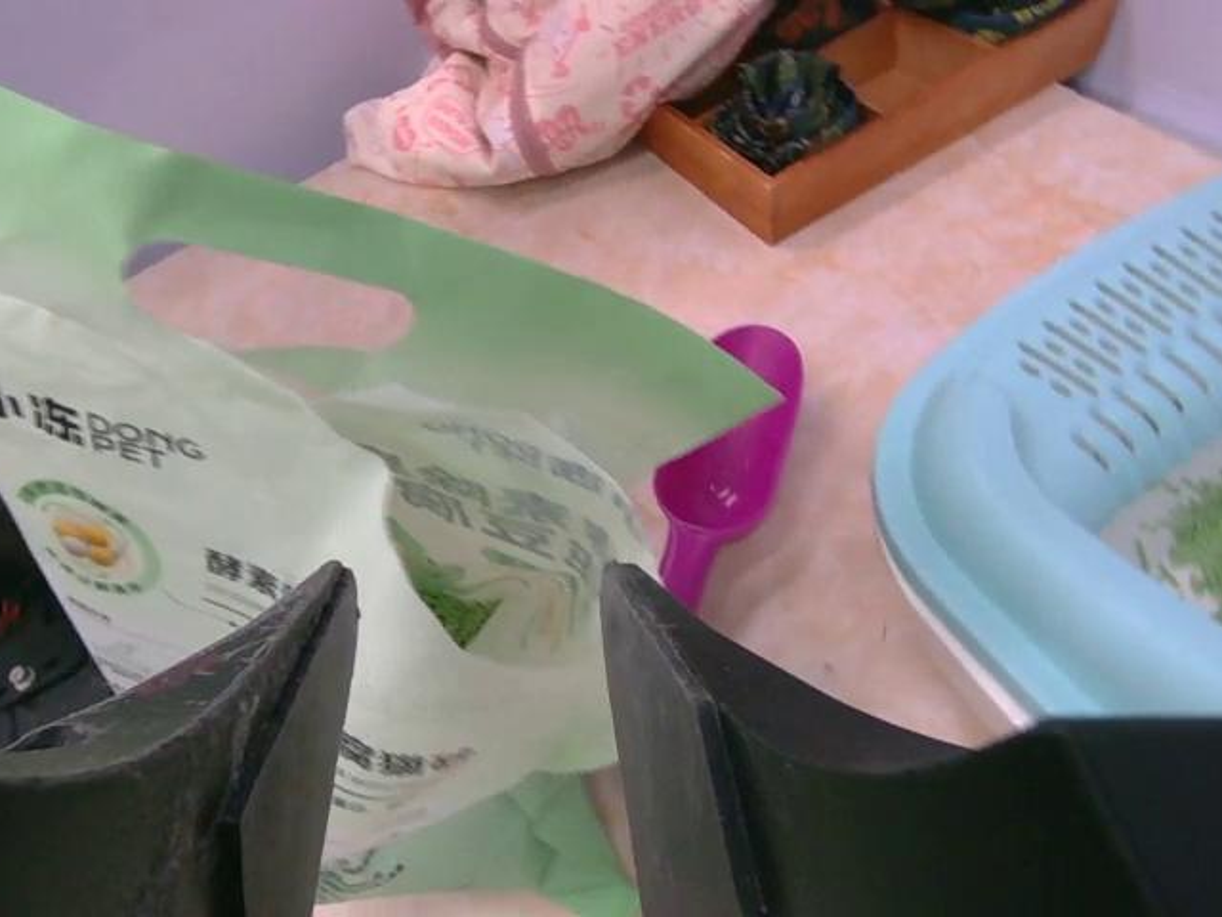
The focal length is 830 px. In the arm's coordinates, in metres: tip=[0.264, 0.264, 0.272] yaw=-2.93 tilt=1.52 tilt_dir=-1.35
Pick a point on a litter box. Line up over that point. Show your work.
Litter box: pixel (1114, 373)
Spot straight below the gripper: (641, 873)
Error right in the picture ≈ 0.201 m
Error up in the picture ≈ 0.134 m
Picture right, in the arm's axes = (cos(yaw), sin(yaw)) = (cos(-2.93), sin(-2.93)) = (-0.978, -0.210)
Picture up, in the arm's axes = (-sin(yaw), cos(yaw)) = (0.210, -0.978)
Move = error right × picture right + error up × picture up = 0.201 × (-0.978, -0.210) + 0.134 × (0.210, -0.978) = (-0.168, -0.173) m
New position = tip + move = (0.264, 0.264) + (-0.168, -0.173) = (0.096, 0.091) m
Length of the move = √((-0.168)² + (-0.173)²) = 0.241 m
Lined up to begin with (within 0.02 m)? 0.241 ≥ 0.02, so no
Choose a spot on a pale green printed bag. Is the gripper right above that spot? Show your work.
Pale green printed bag: pixel (191, 482)
Spot straight below the gripper: (641, 873)
Error right in the picture ≈ -0.091 m
Error up in the picture ≈ 0.058 m
Picture right, in the arm's axes = (cos(yaw), sin(yaw)) = (cos(-2.93), sin(-2.93)) = (-0.978, -0.210)
Picture up, in the arm's axes = (-sin(yaw), cos(yaw)) = (0.210, -0.978)
Move = error right × picture right + error up × picture up = -0.091 × (-0.978, -0.210) + 0.058 × (0.210, -0.978) = (0.101, -0.038) m
New position = tip + move = (0.264, 0.264) + (0.101, -0.038) = (0.365, 0.226) m
Length of the move = √(0.101² + (-0.038)²) = 0.108 m
Lined up (within 0.02 m)? 0.108 ≥ 0.02, so no
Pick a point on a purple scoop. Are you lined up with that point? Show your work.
Purple scoop: pixel (720, 478)
Spot straight below the gripper: (641, 873)
Error right in the picture ≈ 0.062 m
Error up in the picture ≈ 0.178 m
Picture right, in the arm's axes = (cos(yaw), sin(yaw)) = (cos(-2.93), sin(-2.93)) = (-0.978, -0.210)
Picture up, in the arm's axes = (-sin(yaw), cos(yaw)) = (0.210, -0.978)
Move = error right × picture right + error up × picture up = 0.062 × (-0.978, -0.210) + 0.178 × (0.210, -0.978) = (-0.023, -0.187) m
New position = tip + move = (0.264, 0.264) + (-0.023, -0.187) = (0.241, 0.077) m
Length of the move = √((-0.023)² + (-0.187)²) = 0.188 m
Lined up (within 0.02 m)? 0.188 ≥ 0.02, so no
